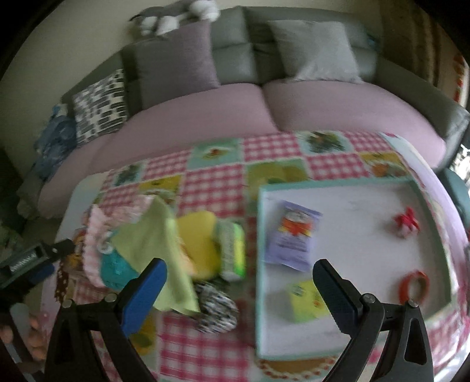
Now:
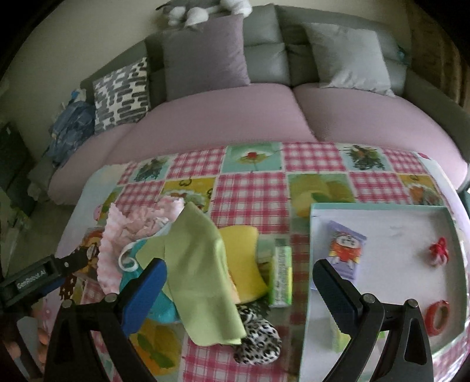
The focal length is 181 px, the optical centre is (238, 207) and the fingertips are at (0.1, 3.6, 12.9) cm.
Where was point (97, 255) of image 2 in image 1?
[83, 249]
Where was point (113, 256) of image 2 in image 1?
[96, 249]
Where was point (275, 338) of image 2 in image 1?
[230, 308]
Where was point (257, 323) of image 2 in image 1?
[213, 294]
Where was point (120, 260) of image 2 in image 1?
[99, 246]
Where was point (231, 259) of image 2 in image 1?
[190, 241]
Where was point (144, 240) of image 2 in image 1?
[118, 229]
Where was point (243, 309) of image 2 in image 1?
[200, 282]
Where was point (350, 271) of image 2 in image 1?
[303, 244]
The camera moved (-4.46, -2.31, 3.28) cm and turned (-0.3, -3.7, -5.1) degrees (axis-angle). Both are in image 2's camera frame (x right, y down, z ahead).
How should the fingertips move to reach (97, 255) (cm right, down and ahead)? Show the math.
In image 1: (83, 249)
Lens distortion: too large to triangulate
Estimated depth: about 20.6 cm
Right of the camera: about -21.5 cm
Down from the camera: about 7.2 cm
From the fingertips = (right, down, depth) - fingertips = (-21.5, 7.2, 20.6) - (0.1, 3.6, 12.9) = (-21.6, 3.6, 7.7) cm
Would the fingertips close on that exact spot? no
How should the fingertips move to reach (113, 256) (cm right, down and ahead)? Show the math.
In image 1: (96, 249)
Lens distortion: too large to triangulate
Estimated depth: about 20.5 cm
Right of the camera: about -17.7 cm
Down from the camera: about 6.9 cm
From the fingertips = (right, down, depth) - fingertips = (-17.7, 6.9, 20.5) - (0.1, 3.6, 12.9) = (-17.8, 3.3, 7.6) cm
Would the fingertips close on that exact spot? no
